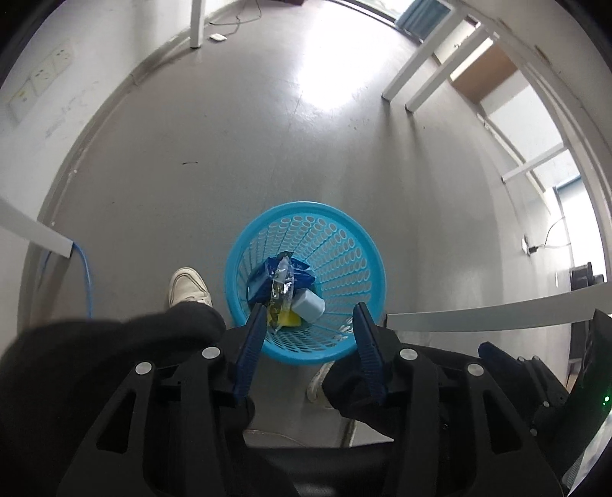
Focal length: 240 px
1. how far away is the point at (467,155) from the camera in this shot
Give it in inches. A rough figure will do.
approx. 42 in
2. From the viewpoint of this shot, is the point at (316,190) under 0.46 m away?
no
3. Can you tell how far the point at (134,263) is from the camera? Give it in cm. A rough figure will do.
approx. 45 cm
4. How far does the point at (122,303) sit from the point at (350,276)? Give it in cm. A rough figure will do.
approx. 52 cm
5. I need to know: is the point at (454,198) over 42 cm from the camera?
yes
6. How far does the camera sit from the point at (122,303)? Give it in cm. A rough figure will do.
approx. 42 cm
